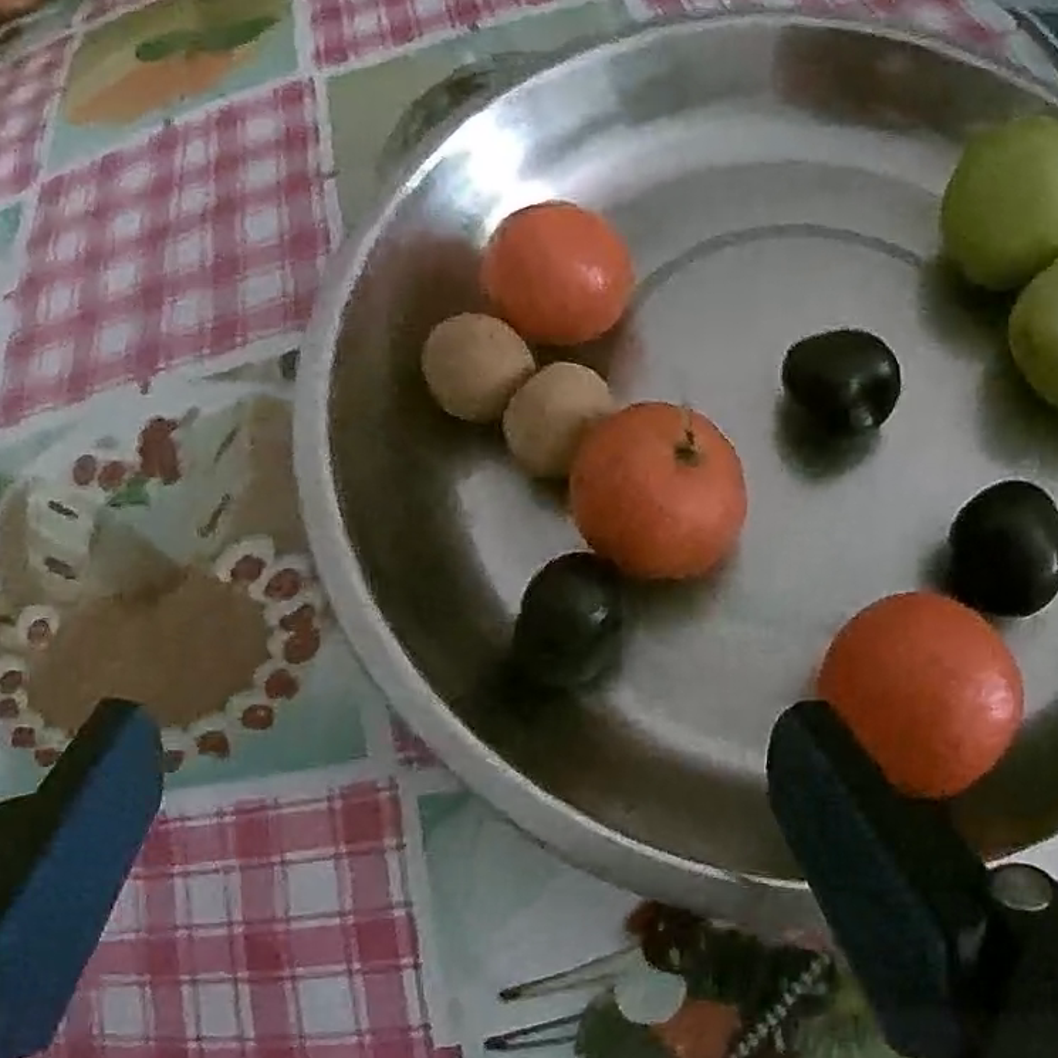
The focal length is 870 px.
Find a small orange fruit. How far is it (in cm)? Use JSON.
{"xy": [656, 490], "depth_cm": 16.3}
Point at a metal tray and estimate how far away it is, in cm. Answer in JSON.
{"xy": [766, 164], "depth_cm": 22.9}
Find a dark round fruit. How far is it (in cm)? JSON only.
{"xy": [1011, 541], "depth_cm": 14.9}
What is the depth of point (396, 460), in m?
0.197
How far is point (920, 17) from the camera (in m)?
0.249
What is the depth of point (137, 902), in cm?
17.7
